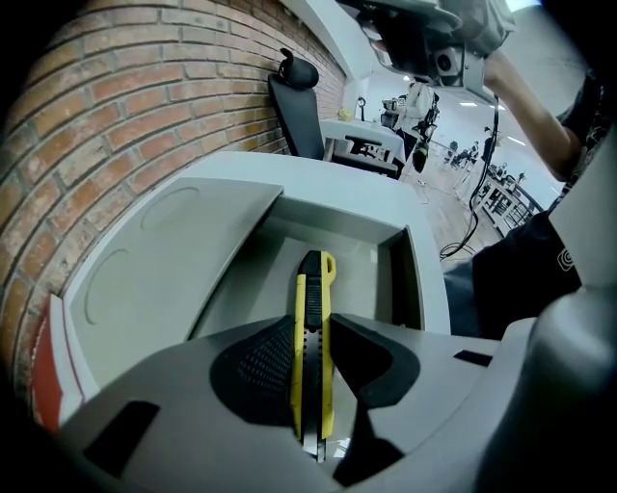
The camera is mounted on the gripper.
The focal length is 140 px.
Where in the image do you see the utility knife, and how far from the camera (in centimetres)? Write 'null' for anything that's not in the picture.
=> (x=314, y=289), 11.0 centimetres
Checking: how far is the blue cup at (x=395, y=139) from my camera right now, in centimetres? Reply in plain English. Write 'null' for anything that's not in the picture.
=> null
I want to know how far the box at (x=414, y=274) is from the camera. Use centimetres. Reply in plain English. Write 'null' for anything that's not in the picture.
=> The distance from the camera to the box at (x=414, y=274) is 10.4 centimetres.
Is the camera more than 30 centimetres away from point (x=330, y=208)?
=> No.
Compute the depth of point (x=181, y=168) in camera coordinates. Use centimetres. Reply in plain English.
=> The range from the camera to point (x=181, y=168) is 29.7 centimetres.
